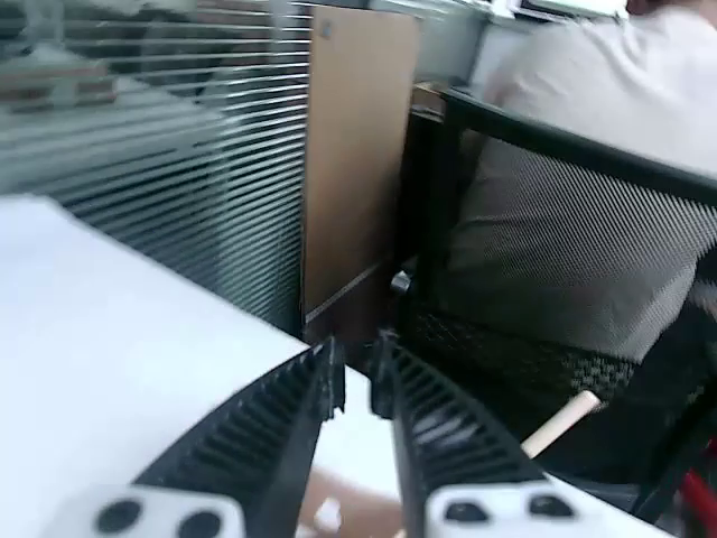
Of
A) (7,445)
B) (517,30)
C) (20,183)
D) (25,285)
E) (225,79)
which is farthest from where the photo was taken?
(517,30)

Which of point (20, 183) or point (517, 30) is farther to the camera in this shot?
point (517, 30)

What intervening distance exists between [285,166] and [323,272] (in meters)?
0.30

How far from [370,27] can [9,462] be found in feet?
3.43

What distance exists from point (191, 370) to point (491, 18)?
1.96 m

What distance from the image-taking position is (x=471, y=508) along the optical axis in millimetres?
76

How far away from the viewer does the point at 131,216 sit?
0.86 m

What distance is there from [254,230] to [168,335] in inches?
27.80

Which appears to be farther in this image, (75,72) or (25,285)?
(75,72)

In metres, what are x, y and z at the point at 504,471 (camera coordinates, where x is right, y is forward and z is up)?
(0.023, 0.087, -0.035)

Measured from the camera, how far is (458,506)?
0.249ft

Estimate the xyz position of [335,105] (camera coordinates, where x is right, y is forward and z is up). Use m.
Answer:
(-0.076, 1.113, 0.360)

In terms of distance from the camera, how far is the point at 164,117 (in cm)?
84.8

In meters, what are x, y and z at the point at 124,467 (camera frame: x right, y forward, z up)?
(-0.172, 0.357, -0.140)

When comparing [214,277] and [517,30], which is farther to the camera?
[517,30]

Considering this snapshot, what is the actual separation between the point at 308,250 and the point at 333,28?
49.1cm

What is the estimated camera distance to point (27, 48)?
633mm

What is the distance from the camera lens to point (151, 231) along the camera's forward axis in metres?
0.91

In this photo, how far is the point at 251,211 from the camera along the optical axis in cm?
112.6

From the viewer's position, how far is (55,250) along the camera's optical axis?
54.8cm

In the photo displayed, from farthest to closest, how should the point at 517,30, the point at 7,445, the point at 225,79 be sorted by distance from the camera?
the point at 517,30 > the point at 225,79 > the point at 7,445

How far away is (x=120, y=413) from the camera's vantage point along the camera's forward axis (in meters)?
0.39

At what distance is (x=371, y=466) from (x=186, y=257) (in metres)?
0.73
